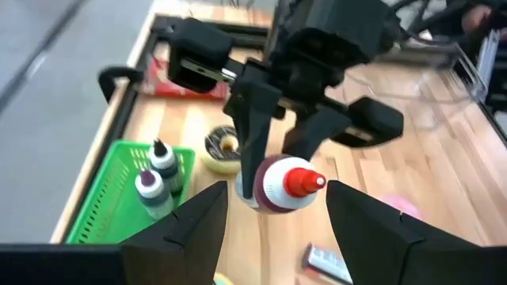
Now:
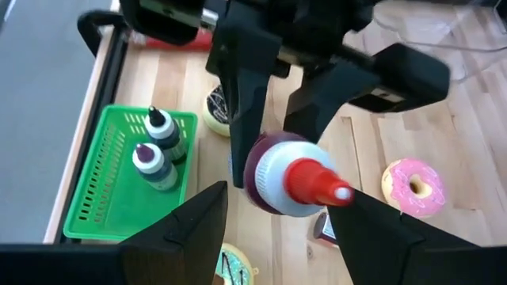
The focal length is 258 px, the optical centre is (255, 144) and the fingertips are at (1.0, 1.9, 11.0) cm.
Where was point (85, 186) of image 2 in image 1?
[88, 211]
